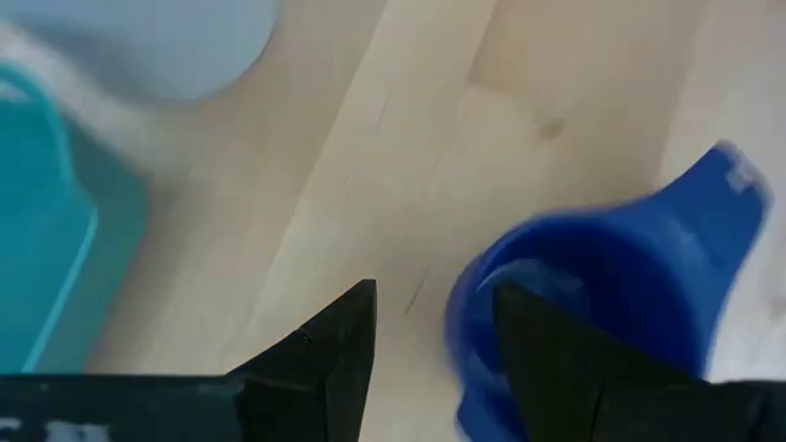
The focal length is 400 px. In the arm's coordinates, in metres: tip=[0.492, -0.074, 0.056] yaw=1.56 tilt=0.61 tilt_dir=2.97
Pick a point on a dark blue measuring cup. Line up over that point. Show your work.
Dark blue measuring cup: pixel (653, 252)
Going straight down, the gripper lands at: (407, 305)
Offset right in the image ≈ 0.073 m
Offset up in the image ≈ 0.015 m
Image right, in the arm's axes = (cos(yaw), sin(yaw)) = (cos(1.56), sin(1.56)) = (0.011, 1.000)
Image up, in the arm's axes = (-sin(yaw), cos(yaw)) = (-1.000, 0.011)
Move = offset right × image right + offset up × image up = 0.073 × (0.011, 1.000) + 0.015 × (-1.000, 0.011) = (-0.014, 0.073) m
Goal = tip + move = (0.492, -0.074) + (-0.014, 0.073) = (0.478, -0.001) m
Length of the move = √((-0.014)² + 0.073²) = 0.074 m
Lined up before the move (within 0.02 m)? 0.074 ≥ 0.02, so no
